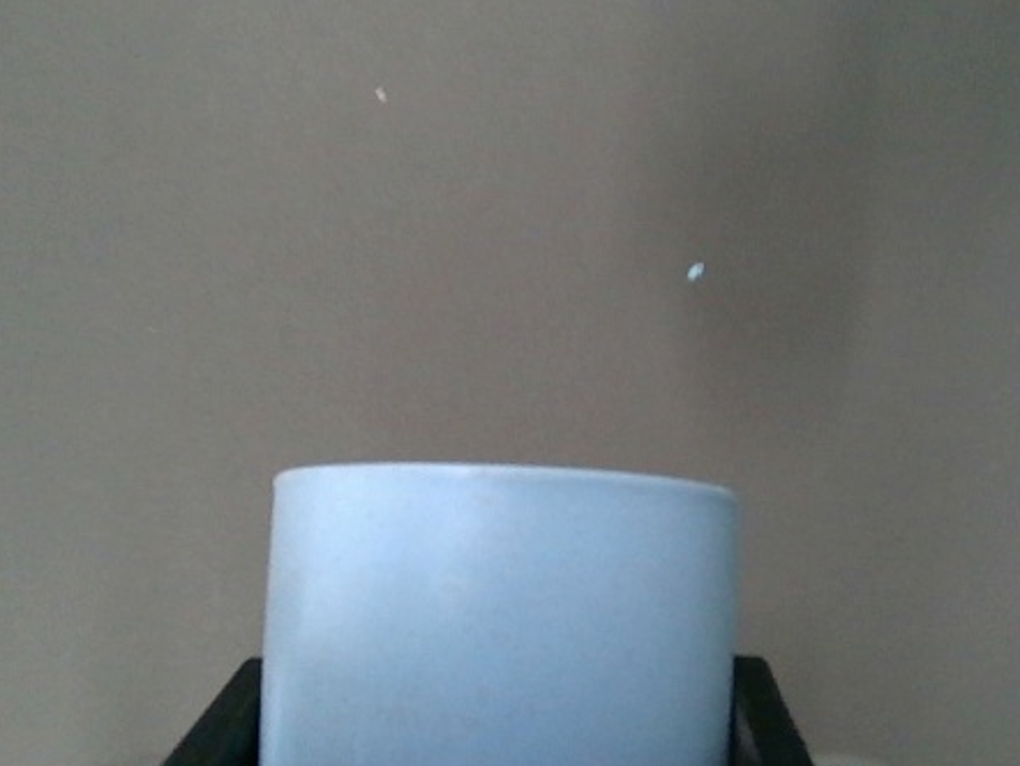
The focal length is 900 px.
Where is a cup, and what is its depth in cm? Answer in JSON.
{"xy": [501, 640], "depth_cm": 10.1}
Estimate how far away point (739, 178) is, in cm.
37.9
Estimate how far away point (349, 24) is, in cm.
37.4
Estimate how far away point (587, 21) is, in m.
0.374
